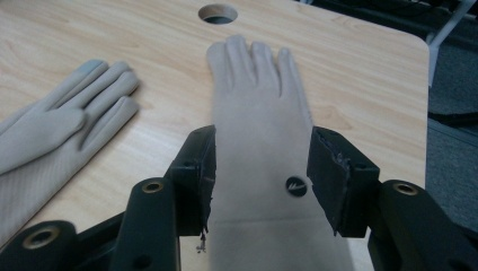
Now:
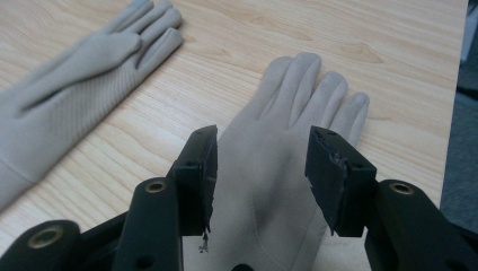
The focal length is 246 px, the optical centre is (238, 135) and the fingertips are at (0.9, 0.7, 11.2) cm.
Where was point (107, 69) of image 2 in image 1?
[43, 154]
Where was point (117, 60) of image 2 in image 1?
[56, 142]
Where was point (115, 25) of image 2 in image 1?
[58, 96]
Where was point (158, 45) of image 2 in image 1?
[107, 118]
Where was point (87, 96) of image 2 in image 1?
[14, 191]
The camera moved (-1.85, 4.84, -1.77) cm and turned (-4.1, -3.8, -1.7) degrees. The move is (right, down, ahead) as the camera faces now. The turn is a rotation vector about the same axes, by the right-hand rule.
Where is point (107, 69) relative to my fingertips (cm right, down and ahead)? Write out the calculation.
Same point in image 1: (43, 154)
Lens distortion: small
Corrected for the turn = (43, 154) rotated by (4.1, 3.8, 1.7) degrees = (68, 131)
Disparity in y = 131 − 69 = 62 px
Pixels from centre = 131 − 135 = -4 px
Depth = (focal length × move down − pixels from centre × move ahead) ÷ disparity = (246 × 4.84 − (-4) × (-1.77)) ÷ 62 = (1190.64 − 7.08) ÷ 62 = 1183.56 ÷ 62 = 19.1 cm
Right of the camera = (x − centre x) × depth ÷ focal length = (107 − 238) × 19.1 ÷ 246 = -10.2 cm
Down from the camera = (y − centre y) × depth ÷ focal length = (69 − 135) × 19.1 ÷ 246 = -5.1 cm
From the fingertips = (right, down, depth) − fingertips = (-10.2, -5.1, 19.1) − (0.9, 0.7, 11.2) = (-11.1, -5.8, 7.9) cm
If I closed now, would that point be between the fingertips? no
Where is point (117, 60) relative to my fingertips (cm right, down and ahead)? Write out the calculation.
Same point in image 1: (56, 142)
Lens distortion: small
Corrected for the turn = (56, 142) rotated by (4.1, 3.8, 1.7) degrees = (80, 120)
Disparity in y = 120 − 60 = 60 px
Pixels from centre = 120 − 135 = -15 px
Depth = (focal length × move down − pixels from centre × move ahead) ÷ disparity = (246 × 4.84 − (-15) × (-1.77)) ÷ 60 = (1190.64 − 26.55) ÷ 60 = 1164.09 ÷ 60 = 19.4 cm
Right of the camera = (x − centre x) × depth ÷ focal length = (117 − 238) × 19.4 ÷ 246 = -9.5 cm
Down from the camera = (y − centre y) × depth ÷ focal length = (60 − 135) × 19.4 ÷ 246 = -5.9 cm
From the fingertips = (right, down, depth) − fingertips = (-9.5, -5.9, 19.4) − (0.9, 0.7, 11.2) = (-10.4, -6.6, 8.2) cm
If I closed now, would that point be between the fingertips? no
